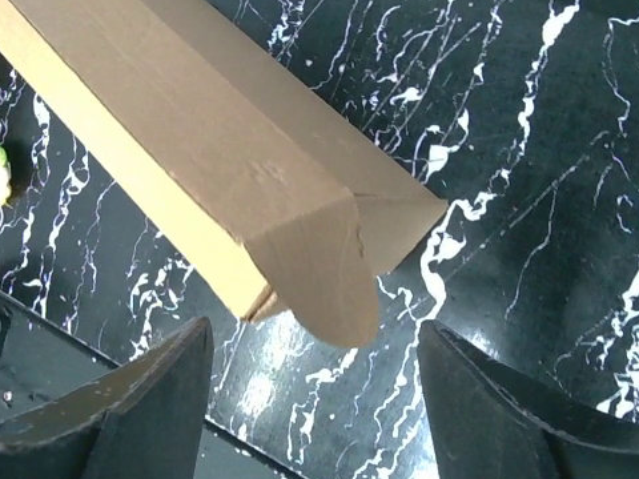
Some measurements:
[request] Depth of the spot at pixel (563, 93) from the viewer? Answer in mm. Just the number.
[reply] 331
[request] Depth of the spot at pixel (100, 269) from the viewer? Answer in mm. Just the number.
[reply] 456
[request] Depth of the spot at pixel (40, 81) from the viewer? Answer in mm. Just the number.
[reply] 231
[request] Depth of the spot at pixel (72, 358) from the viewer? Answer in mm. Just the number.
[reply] 462
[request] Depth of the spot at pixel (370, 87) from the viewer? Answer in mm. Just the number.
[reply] 376
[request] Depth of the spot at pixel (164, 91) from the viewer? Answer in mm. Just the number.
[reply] 201
